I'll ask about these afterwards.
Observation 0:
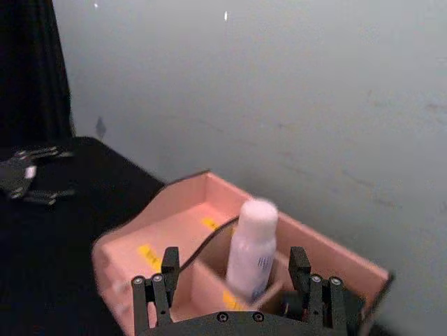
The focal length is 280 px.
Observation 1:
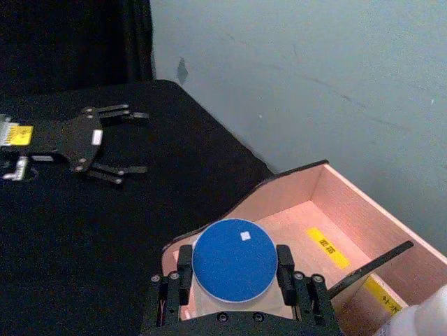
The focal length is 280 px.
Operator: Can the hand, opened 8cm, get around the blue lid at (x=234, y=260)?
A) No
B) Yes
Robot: B
